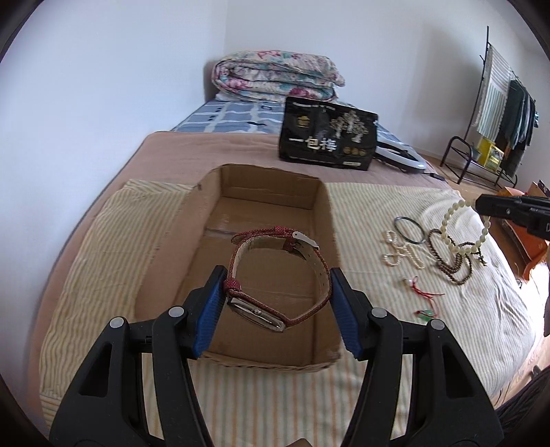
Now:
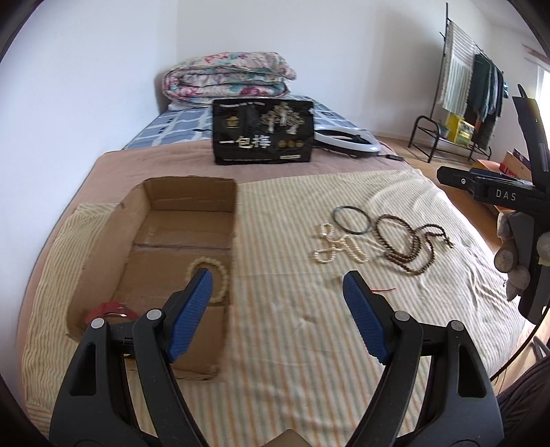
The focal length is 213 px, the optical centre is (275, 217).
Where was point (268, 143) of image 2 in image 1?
[334, 147]
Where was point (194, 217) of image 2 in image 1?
[270, 209]
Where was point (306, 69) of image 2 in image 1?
[351, 77]
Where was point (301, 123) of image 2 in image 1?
[365, 133]
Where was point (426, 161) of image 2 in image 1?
[456, 182]
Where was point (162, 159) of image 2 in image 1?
[222, 146]
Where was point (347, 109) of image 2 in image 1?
[387, 121]
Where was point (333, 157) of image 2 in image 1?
[386, 169]
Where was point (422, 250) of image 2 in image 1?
[463, 264]
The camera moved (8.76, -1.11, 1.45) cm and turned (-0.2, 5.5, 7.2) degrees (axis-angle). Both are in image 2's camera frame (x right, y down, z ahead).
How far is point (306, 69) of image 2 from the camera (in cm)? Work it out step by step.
In image 1: (351, 77)
Lens distortion: too large to triangulate
Estimated depth: about 138.3 cm
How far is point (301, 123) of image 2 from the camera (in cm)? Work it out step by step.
In image 1: (365, 133)
Lens distortion: too large to triangulate
Estimated depth: about 45.8 cm
